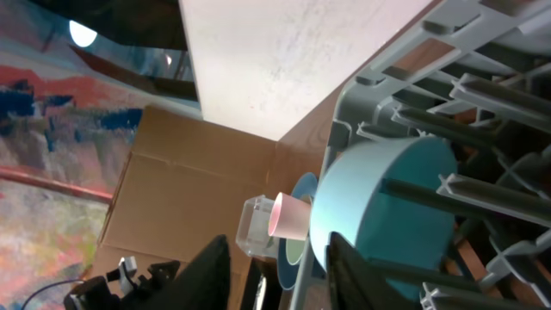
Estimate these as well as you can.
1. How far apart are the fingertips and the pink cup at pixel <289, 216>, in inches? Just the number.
14.2
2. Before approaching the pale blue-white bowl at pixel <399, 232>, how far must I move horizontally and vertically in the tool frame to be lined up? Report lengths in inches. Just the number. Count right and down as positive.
(3.8, 2.9)
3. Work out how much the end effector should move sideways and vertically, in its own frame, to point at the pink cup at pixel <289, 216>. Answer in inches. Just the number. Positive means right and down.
(1.0, 8.1)
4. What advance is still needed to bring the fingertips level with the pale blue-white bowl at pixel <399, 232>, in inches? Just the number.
3.9
